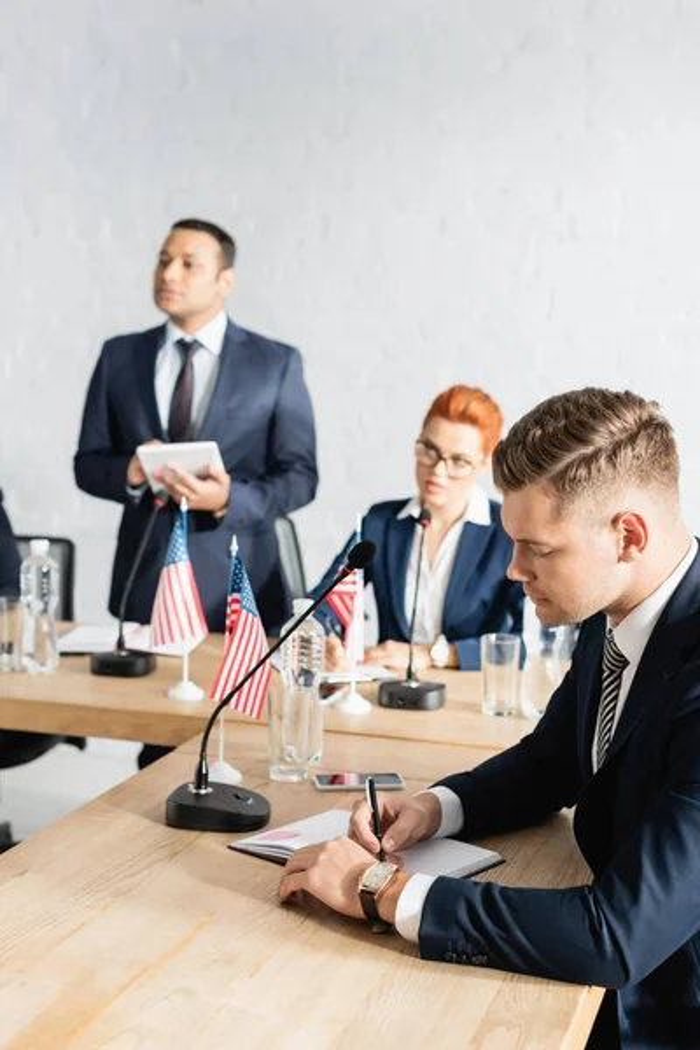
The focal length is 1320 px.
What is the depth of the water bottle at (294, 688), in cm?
216.8
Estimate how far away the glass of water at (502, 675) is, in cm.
264.3
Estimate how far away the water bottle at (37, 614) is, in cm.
294.7
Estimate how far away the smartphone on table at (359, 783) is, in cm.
208.4
